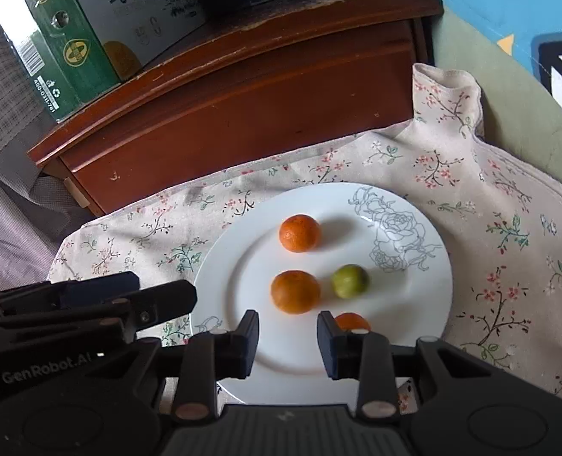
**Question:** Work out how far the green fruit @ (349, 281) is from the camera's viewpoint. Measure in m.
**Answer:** 0.207 metres.

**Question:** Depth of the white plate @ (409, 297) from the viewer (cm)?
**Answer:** 20.4 centimetres.

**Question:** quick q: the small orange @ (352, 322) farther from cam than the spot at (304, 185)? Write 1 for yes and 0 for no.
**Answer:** 0

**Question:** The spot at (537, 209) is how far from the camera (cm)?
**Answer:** 16.6 centimetres.

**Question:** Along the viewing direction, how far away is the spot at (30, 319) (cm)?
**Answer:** 9.3 centimetres.

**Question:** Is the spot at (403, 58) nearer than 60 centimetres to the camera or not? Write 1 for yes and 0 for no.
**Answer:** 1

